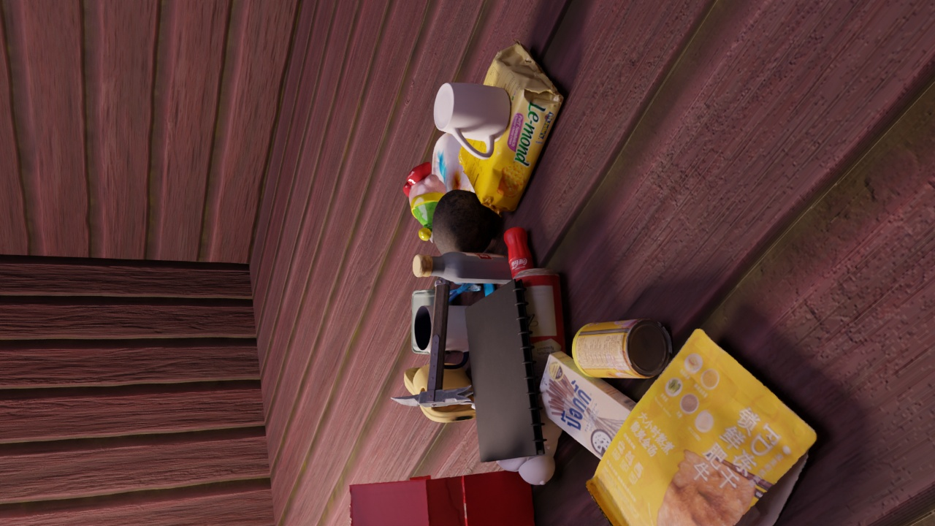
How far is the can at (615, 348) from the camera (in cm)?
78.3
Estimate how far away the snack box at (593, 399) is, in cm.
82.9
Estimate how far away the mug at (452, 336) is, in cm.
117.5
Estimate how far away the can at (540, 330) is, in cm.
93.7
